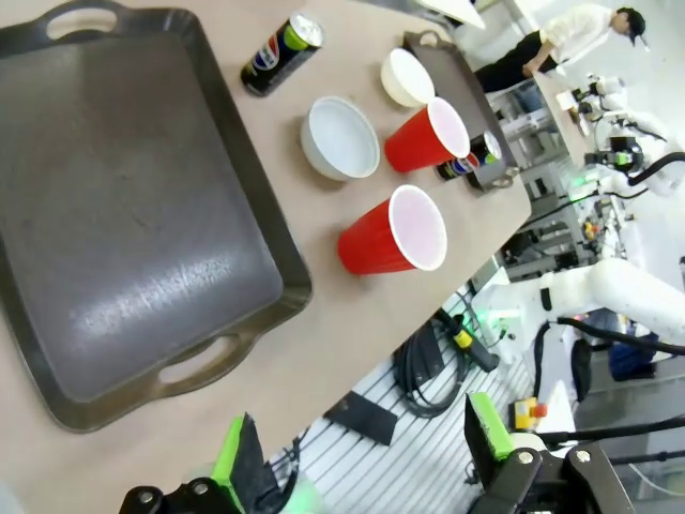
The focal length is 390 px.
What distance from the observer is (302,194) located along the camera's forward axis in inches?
18.41

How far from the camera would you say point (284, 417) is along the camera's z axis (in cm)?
38.1

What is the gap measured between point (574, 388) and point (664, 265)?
39.42 inches

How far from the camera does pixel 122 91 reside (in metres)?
0.330

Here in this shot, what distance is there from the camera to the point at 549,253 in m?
2.545

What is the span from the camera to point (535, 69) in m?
1.834

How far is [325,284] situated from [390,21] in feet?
2.102

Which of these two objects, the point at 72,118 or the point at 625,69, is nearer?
the point at 72,118

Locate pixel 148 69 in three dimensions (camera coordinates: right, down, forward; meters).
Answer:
(-0.203, -0.215, 0.353)

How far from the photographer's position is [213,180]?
0.386 meters

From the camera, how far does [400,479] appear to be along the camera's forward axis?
66.1cm

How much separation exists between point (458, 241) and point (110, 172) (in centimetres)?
56.0

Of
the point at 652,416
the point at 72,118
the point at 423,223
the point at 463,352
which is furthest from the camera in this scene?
the point at 652,416

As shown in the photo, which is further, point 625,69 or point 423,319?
point 625,69

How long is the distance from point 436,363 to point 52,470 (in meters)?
0.684

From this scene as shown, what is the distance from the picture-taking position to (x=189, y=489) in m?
0.089

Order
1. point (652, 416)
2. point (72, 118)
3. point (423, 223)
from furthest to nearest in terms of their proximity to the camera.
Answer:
point (652, 416) > point (423, 223) > point (72, 118)

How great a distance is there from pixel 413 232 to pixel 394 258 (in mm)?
61

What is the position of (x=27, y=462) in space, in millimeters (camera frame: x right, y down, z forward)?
(-241, 154, 206)

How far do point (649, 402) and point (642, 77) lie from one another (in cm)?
330.8

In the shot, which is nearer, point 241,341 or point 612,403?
point 241,341

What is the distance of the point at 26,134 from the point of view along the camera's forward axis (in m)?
0.257

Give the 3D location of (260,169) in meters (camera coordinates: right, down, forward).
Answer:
(-0.077, -0.100, 0.394)
